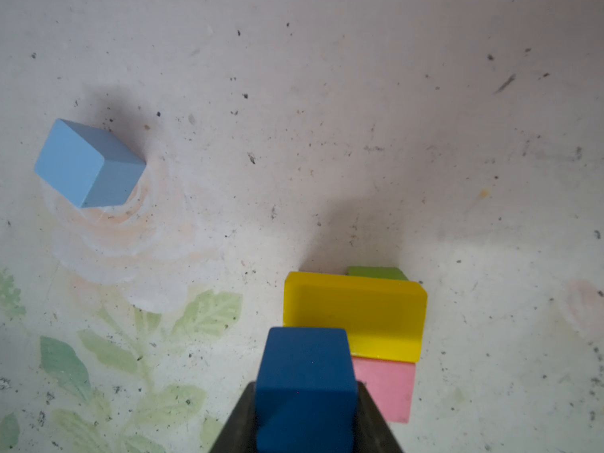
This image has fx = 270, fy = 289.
Range to the spot at pixel column 385, row 317? Somewhere near 11.1 cm.
Which has the larger depth value, the spot at pixel column 148, row 431 or the dark blue painted wood cube at column 304, row 379? The spot at pixel column 148, row 431.
Distance from camera to the spot at pixel column 14, row 17 minus distance to the spot at pixel column 369, row 403: what is it? Around 8.2 cm deeper.
Tell me how far into the scene the spot at pixel column 227, row 4 sits, measured from the camera. I'd estimate 14.6 cm.
distance camera the spot at pixel column 489, row 245 It's roughly 14.6 cm from the lens.
Tell me the distance from the camera to the spot at pixel column 406, row 436. It's roughly 16.5 cm from the lens.
